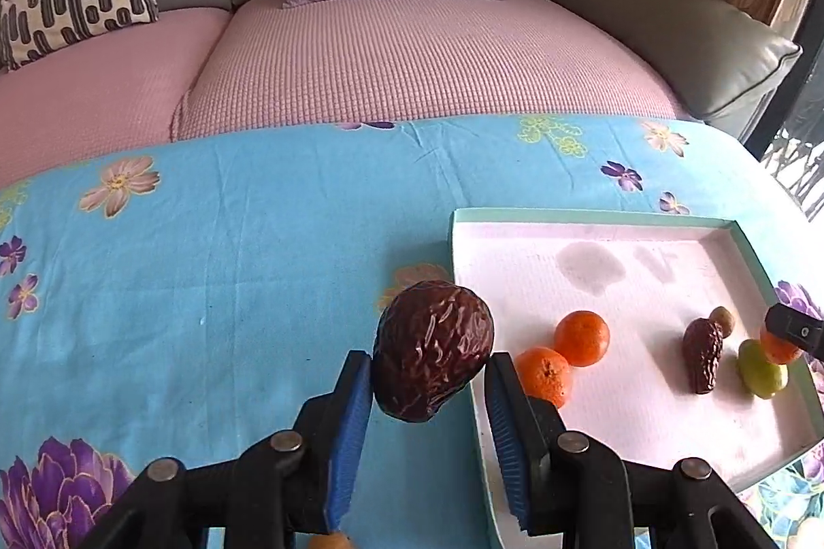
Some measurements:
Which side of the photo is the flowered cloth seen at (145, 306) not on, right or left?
right
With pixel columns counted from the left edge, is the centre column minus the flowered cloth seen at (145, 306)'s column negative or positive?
positive
